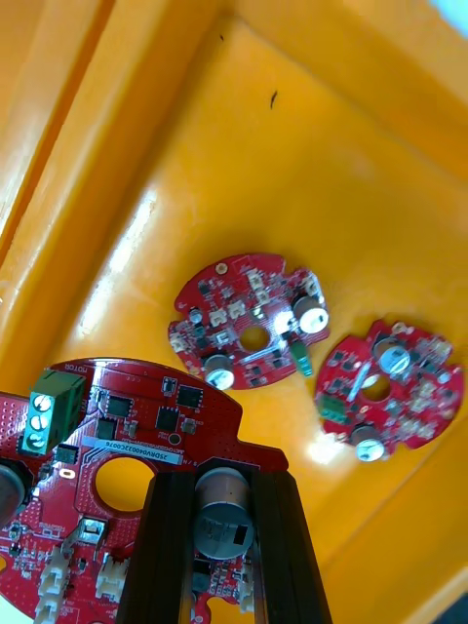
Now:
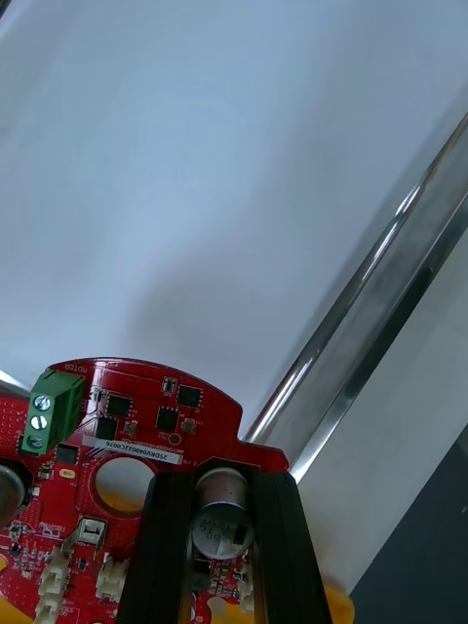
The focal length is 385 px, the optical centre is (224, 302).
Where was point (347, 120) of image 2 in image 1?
out of view
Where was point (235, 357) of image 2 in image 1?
out of view
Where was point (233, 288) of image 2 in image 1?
out of view
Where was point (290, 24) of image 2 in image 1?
out of view
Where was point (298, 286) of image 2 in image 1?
out of view
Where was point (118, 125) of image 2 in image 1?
out of view
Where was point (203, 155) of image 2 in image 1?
out of view
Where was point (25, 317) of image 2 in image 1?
out of view
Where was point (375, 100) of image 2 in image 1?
out of view
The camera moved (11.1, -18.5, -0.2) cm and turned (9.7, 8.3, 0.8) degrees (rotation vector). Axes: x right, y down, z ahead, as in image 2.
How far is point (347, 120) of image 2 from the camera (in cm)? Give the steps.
In image 1: out of view, so can't triangulate
Estimated depth ≈ 20.4 cm
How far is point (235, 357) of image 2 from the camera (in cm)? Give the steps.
In image 1: out of view, so can't triangulate
Estimated depth ≈ 21.5 cm
